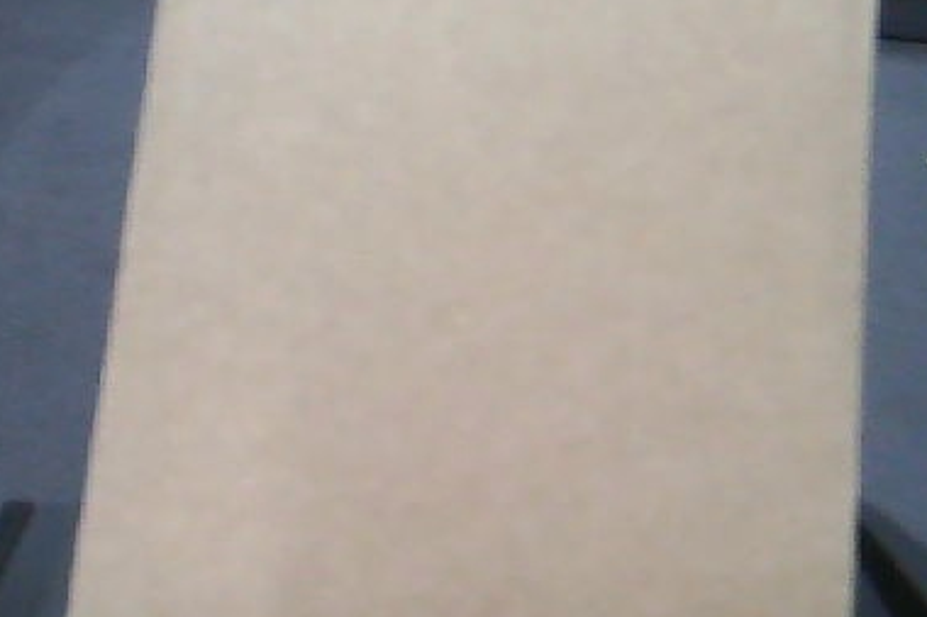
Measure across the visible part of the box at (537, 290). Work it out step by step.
Actual size ≈ 5.1 cm
Edges: (118, 271), (861, 306)
Size in pixels = √((861 − 118)² + (306 − 271)²) = 744 px
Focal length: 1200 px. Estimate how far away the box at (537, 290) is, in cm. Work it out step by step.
Depth = focal length × actual size ÷ size in pixels = 1200 × 5.1 ÷ 744 = 8.2 cm
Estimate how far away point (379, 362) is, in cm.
8.2
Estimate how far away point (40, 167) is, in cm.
76.6
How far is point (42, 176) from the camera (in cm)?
75.1
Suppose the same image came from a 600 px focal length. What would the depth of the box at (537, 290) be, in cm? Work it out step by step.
Depth = focal length × actual size ÷ size in pixels = 600 × 5.1 ÷ 744 = 4.1 cm
